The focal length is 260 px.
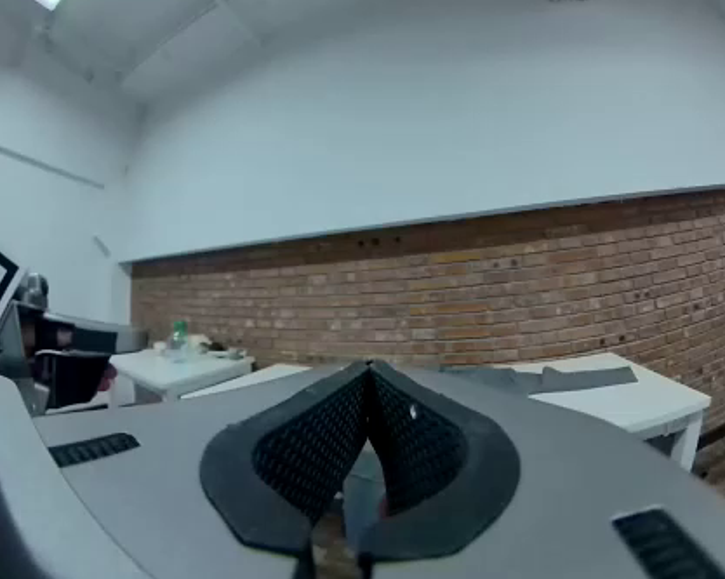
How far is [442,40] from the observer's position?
1023 millimetres

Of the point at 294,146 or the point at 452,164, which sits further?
the point at 294,146

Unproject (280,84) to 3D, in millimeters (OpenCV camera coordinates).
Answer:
(-559, -1326, 1357)

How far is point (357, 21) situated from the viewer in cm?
117.9

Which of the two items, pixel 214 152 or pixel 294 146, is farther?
pixel 214 152

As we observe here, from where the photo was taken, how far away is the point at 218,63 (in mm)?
1588

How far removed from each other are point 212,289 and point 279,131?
3.688 ft

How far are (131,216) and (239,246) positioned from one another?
4.807ft

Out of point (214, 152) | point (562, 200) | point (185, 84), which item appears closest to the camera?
point (562, 200)

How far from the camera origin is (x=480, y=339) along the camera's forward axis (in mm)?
1143

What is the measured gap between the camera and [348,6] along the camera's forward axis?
119.4 cm

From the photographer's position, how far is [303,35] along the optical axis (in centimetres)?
130.9

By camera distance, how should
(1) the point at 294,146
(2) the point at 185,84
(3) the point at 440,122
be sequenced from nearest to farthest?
(3) the point at 440,122 → (1) the point at 294,146 → (2) the point at 185,84

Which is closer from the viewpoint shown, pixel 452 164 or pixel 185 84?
pixel 452 164

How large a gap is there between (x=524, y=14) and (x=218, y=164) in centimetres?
219.1

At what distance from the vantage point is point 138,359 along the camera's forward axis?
1269 millimetres

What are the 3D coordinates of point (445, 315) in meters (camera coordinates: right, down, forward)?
(0.383, 0.127, 1.194)

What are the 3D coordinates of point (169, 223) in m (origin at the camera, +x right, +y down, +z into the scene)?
(-1.442, -0.435, 1.661)

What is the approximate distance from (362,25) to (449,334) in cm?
194.2

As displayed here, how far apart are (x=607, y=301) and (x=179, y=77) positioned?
3.642 metres

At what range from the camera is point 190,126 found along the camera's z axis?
1646mm

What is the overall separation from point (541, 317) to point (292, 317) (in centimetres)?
124.4

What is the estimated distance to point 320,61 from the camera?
1262mm
